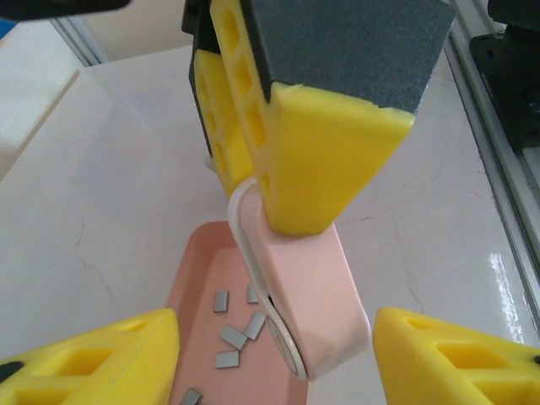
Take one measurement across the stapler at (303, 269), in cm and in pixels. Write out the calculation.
True span ≈ 2.9 cm
Opposite edges: (255, 288), (345, 254)
Span in the image = √((345 − 255)² + (288 − 254)²) = 96 px
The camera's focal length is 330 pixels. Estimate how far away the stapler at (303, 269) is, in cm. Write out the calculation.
Distance = focal length × true span / span in the image = 330 × 2.9 / 96 = 10.0 cm
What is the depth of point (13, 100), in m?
0.605
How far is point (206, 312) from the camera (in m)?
0.316
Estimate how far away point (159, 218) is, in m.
0.408
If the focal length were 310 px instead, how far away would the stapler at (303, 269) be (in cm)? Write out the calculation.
Distance = focal length × true span / span in the image = 310 × 2.9 / 96 = 9.4 cm
